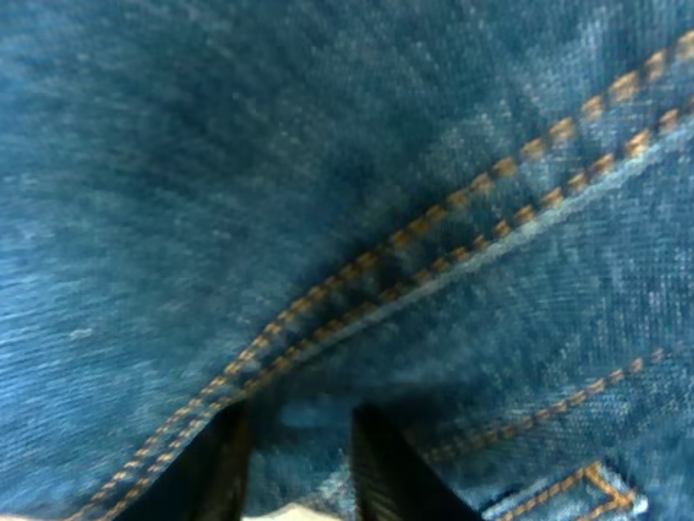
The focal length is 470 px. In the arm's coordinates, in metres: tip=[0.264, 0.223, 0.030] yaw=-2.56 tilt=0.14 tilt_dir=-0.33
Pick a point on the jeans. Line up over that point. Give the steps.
Jeans: pixel (307, 207)
Going straight down, the gripper lands at: (296, 430)
Gap right in the picture ~ 0.002 m
Gap up in the picture ~ 0.047 m
Picture right, in the arm's axes = (cos(yaw), sin(yaw)) = (cos(-2.56), sin(-2.56)) = (-0.836, -0.549)
Picture up, in the arm's axes = (-sin(yaw), cos(yaw)) = (0.549, -0.836)
Move = gap right * picture right + gap up * picture up = 0.002 * (-0.836, -0.549) + 0.047 * (0.549, -0.836) = (0.024, -0.040) m
Target = tip + move = (0.264, 0.223) + (0.024, -0.040) = (0.288, 0.183) m
Length of the move = sqrt(0.024**2 + (-0.040)**2) = 0.047 m
Lined up before the move (within 0.02 m)? 0.047 >= 0.02, so no
